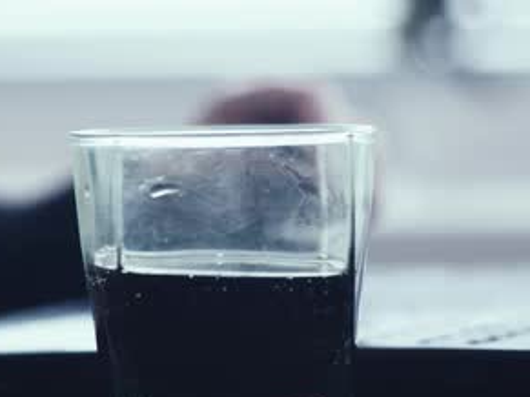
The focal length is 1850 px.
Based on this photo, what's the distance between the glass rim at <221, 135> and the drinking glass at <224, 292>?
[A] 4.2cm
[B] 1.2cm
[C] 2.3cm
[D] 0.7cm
A
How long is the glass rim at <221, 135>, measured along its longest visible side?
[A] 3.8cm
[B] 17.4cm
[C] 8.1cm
C
